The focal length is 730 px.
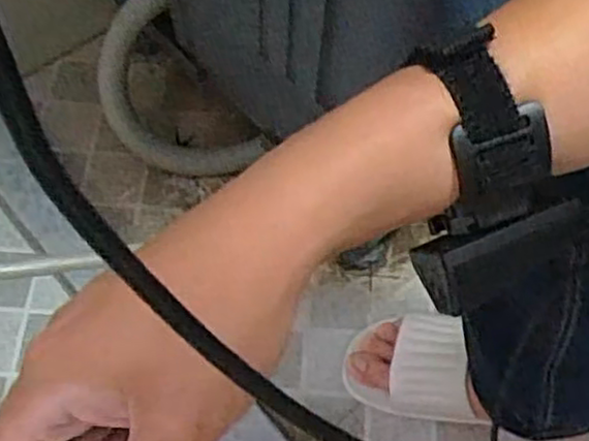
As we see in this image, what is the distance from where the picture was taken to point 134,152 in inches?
35.39

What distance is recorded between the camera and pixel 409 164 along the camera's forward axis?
9.76 inches

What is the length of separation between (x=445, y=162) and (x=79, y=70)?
85.0 cm

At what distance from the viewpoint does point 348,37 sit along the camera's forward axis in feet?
1.826

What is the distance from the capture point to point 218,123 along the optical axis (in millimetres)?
985

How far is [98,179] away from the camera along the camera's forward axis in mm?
926

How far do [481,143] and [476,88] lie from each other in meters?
0.019

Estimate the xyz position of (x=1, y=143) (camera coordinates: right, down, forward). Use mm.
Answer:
(-357, -95, 911)

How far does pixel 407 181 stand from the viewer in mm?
251

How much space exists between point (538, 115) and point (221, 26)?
1.648ft

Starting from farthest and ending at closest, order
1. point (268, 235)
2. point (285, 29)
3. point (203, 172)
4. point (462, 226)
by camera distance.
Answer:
point (203, 172) → point (285, 29) → point (462, 226) → point (268, 235)

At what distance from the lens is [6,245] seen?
866 mm

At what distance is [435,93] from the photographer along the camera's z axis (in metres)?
0.250

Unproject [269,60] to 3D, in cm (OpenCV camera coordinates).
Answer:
(-2.3, -14.9, 68.0)

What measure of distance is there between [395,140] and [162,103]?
783 millimetres

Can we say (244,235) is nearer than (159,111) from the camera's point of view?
Yes

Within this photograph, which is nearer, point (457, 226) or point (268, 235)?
point (268, 235)

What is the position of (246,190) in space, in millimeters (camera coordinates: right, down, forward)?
(-17, -10, 254)

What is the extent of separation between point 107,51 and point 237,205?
63.3 centimetres

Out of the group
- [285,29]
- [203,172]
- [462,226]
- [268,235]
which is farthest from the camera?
[203,172]

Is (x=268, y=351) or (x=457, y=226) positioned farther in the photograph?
(x=457, y=226)

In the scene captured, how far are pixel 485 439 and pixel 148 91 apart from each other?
0.615 metres

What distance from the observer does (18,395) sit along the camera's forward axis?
0.250 metres
